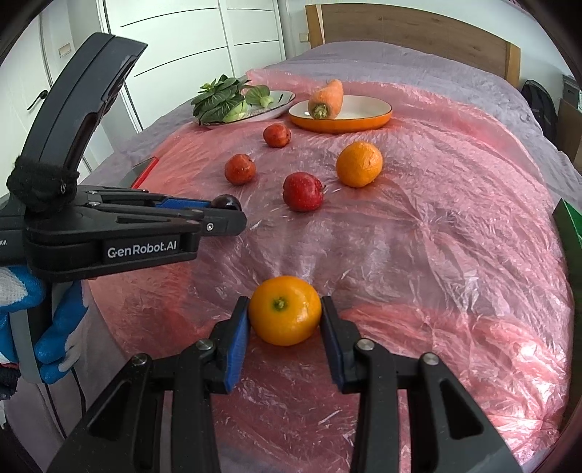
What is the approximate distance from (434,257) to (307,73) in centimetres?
73.4

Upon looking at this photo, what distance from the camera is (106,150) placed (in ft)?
3.443

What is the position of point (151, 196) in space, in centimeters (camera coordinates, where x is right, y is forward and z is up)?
(-9.8, 14.2, 3.5)

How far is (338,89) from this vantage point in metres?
0.314

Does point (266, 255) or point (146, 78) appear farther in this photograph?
point (146, 78)

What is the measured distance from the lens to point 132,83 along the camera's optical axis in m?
0.613

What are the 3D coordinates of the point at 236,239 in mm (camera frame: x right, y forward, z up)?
(-36, 167, 3)

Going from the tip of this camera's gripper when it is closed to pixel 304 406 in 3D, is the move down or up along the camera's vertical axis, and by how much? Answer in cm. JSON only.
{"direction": "down", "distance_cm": 4.1}

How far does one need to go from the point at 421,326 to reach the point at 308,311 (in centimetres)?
6.4

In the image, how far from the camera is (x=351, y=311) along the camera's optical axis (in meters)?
0.116

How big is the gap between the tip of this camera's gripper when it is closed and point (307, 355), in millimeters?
34

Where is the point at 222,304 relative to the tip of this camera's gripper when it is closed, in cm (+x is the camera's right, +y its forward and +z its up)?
(-4.0, 0.4, -0.1)

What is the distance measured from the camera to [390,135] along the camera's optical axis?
229mm

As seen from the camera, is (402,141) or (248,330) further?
(402,141)

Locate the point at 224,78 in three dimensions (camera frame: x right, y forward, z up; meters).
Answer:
(-0.113, 0.331, 0.315)

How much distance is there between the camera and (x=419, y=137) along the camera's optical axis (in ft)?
0.728

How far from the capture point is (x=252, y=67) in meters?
1.172

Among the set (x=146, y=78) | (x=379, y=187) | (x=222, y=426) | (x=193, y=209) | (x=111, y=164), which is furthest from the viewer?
(x=146, y=78)

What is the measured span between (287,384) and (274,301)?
0.146 feet

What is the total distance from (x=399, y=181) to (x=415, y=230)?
6.0 cm

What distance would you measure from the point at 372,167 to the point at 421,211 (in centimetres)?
5.6

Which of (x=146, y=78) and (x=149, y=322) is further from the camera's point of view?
(x=146, y=78)

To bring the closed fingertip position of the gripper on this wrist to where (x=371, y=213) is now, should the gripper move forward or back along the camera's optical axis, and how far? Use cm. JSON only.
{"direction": "forward", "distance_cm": 3.2}

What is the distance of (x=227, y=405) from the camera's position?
91 millimetres

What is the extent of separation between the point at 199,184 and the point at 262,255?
12.7cm

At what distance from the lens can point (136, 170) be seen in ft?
1.015

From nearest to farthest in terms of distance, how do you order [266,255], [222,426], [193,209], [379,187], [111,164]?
[222,426], [193,209], [266,255], [379,187], [111,164]
